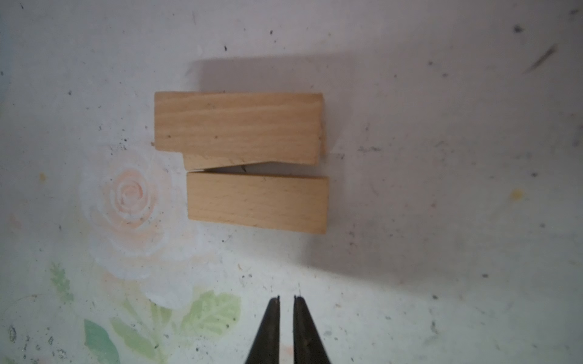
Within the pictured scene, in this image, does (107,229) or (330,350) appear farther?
(107,229)

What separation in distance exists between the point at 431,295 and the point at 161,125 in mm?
149

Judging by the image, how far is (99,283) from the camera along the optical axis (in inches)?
6.28

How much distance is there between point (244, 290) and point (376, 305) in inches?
3.01

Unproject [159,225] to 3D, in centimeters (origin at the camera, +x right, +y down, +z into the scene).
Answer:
(-8.5, 2.1, 13.7)

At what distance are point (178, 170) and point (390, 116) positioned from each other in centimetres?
12.1

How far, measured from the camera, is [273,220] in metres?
0.101

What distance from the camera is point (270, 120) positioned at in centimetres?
8.0

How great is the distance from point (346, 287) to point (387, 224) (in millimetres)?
39

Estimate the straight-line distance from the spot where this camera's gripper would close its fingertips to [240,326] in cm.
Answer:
5.6

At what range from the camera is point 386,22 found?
0.090m

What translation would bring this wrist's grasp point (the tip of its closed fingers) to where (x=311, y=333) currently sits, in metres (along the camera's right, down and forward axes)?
(0.010, -0.005, -0.024)

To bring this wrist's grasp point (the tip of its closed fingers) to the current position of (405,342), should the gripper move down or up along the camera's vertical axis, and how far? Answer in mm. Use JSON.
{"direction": "down", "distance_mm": 23}

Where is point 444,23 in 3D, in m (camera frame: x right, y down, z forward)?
(0.066, -0.066, 0.085)

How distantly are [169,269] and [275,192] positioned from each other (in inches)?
3.91

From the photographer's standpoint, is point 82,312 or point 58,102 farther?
point 82,312

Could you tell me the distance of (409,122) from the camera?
3.66 inches

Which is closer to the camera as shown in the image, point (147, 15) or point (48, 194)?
point (147, 15)

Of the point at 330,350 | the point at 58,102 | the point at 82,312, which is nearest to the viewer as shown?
the point at 330,350

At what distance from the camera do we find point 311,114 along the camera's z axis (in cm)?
7.5

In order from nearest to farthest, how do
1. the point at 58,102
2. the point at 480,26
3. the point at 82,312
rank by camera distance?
the point at 480,26 → the point at 58,102 → the point at 82,312

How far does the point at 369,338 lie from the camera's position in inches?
4.37

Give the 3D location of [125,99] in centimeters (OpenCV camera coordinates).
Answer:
(-10.3, -5.6, 13.0)

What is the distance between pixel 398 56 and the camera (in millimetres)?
91

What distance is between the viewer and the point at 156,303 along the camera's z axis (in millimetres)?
147

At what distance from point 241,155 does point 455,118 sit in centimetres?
9.4

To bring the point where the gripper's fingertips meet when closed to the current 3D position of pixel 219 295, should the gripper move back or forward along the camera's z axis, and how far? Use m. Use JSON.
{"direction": "forward", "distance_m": 0.038}
